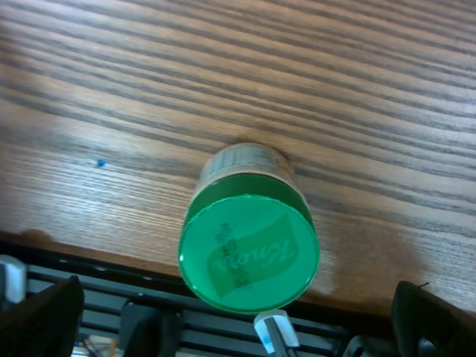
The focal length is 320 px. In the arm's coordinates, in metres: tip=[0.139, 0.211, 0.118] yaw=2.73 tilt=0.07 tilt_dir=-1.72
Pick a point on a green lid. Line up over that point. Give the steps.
Green lid: pixel (247, 248)
Spot straight below the gripper: (239, 217)
Error right in the image ≈ 0.004 m
Error up in the image ≈ -0.016 m
Image right, in the arm's axes = (cos(yaw), sin(yaw)) = (cos(2.73), sin(2.73)) = (-0.916, 0.400)
Image up, in the arm's axes = (-sin(yaw), cos(yaw)) = (-0.400, -0.916)
Move = error right × image right + error up × image up = 0.004 × (-0.916, 0.400) + (-0.016) × (-0.400, -0.916) = (0.003, 0.016) m
Goal = tip + move = (0.139, 0.211) + (0.003, 0.016) = (0.142, 0.227) m
Length of the move = √(0.003² + 0.016²) = 0.016 m
Lined up to begin with (within 0.02 m)? 0.016 < 0.02, so yes
